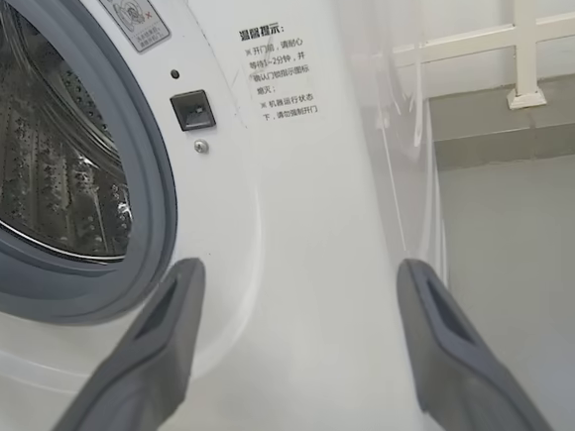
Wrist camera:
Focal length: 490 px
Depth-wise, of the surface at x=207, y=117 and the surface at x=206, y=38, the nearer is the surface at x=206, y=38.
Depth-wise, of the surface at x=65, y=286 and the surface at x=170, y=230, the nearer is the surface at x=170, y=230.
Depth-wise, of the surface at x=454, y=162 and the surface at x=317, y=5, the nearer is the surface at x=317, y=5.
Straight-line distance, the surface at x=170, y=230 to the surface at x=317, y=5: 19 cm.
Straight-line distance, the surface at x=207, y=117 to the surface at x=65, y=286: 26 cm.
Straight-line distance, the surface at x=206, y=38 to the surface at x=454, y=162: 84 cm.
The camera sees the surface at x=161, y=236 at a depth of 33 cm.
